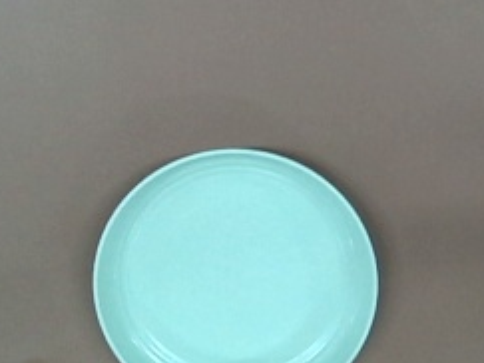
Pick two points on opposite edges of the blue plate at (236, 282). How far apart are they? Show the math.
Actual size ≈ 19.8 cm
Edges: (94, 284), (377, 284)
Size in the image = 377 - 94 = 283 px
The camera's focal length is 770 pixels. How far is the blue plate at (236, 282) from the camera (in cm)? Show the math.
Distance = focal length * actual size / size in the image = 770 * 19.8 / 283 = 53.9 cm
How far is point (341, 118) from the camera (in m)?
0.536
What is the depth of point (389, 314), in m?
0.565
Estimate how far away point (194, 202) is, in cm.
54.3
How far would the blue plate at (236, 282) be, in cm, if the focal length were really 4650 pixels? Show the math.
Distance = focal length * actual size / size in the image = 4650 * 19.8 / 283 = 325.3 cm
